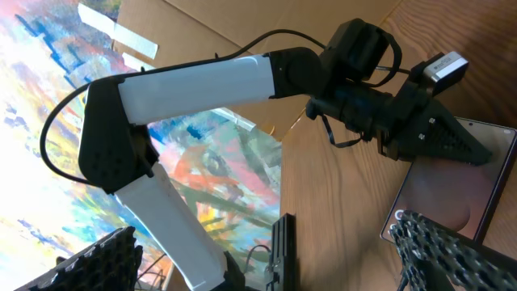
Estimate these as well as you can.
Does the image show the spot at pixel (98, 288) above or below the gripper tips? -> Below
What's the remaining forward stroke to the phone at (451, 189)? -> Approx. 6.7 in
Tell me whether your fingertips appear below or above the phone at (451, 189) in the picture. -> Below
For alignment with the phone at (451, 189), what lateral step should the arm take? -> Right by 8.5 in
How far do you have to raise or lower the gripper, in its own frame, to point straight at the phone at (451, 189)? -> Down by 3.7 in
